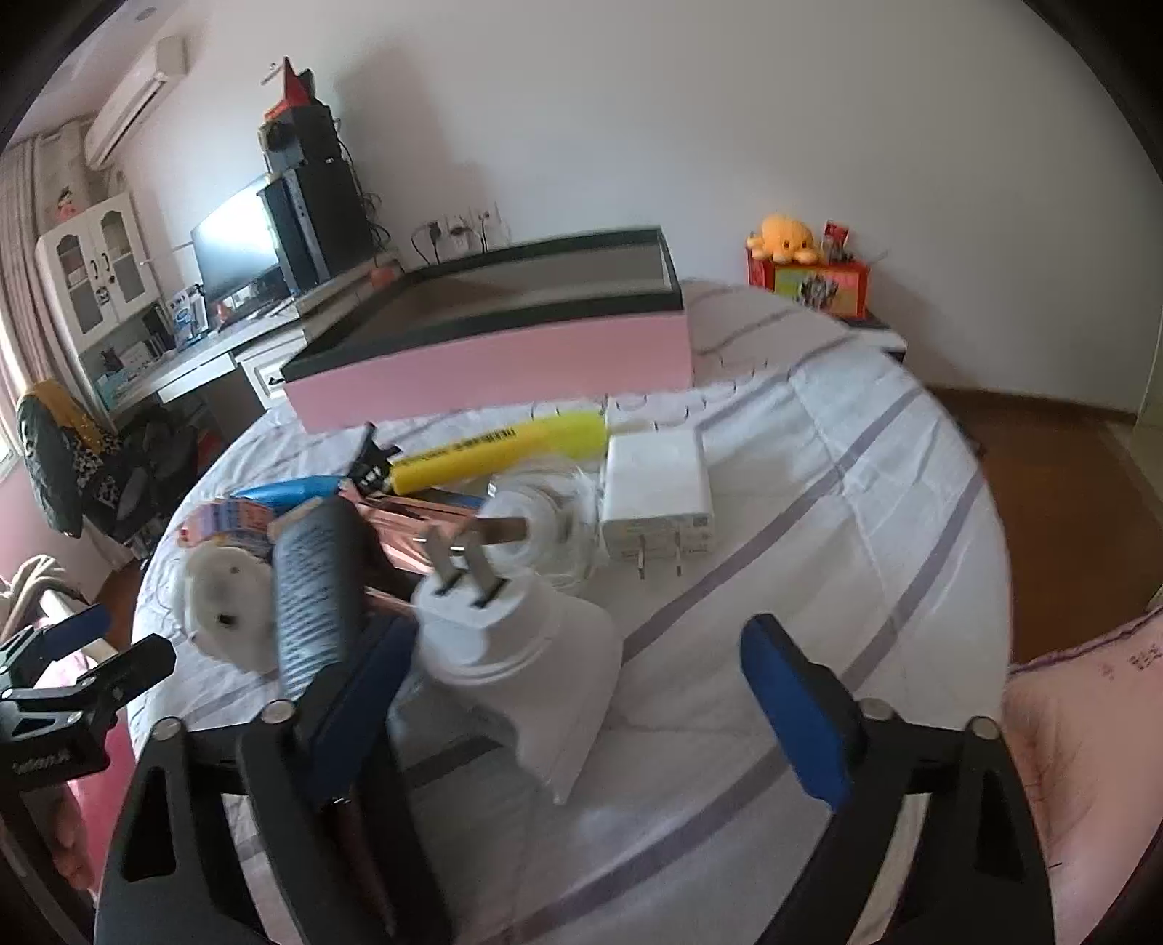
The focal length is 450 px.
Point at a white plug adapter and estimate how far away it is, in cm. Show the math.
Position in the image: (656, 493)
Edge pixels: (602, 505), (710, 498)
Size in the image = √((710 - 602)² + (505 - 498)²) = 108 px
Real size ≈ 3.8 cm
Distance = focal length · real size / size in the image = 450 · 3.8 / 108 = 15.8 cm
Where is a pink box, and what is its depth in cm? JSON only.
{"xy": [567, 316], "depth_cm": 22.5}
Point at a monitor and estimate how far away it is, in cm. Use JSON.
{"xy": [236, 254], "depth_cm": 109.7}
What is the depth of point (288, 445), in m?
0.29
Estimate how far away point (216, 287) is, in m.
1.18
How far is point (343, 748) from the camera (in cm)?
6.7
